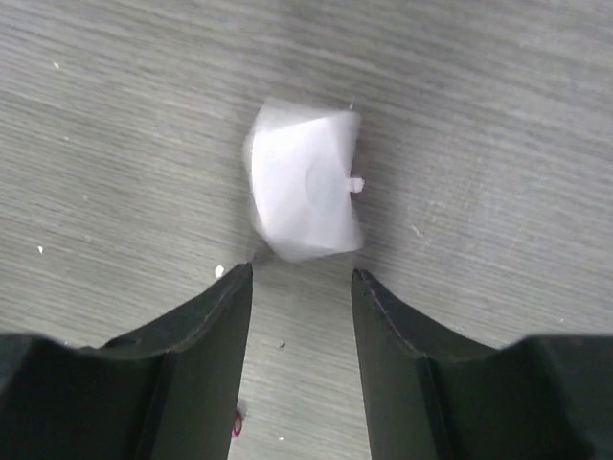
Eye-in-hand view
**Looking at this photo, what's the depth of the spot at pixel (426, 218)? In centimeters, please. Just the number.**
14.0

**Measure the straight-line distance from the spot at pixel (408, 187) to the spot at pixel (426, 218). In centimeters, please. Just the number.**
1.4

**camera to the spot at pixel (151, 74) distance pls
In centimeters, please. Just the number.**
13.1

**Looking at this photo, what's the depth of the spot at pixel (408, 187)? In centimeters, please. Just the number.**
13.6

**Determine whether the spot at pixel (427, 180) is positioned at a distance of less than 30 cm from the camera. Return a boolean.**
true

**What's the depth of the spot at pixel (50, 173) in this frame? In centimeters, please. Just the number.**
14.9

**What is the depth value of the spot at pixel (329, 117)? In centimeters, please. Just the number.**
13.0

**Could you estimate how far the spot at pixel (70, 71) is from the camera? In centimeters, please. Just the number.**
13.3

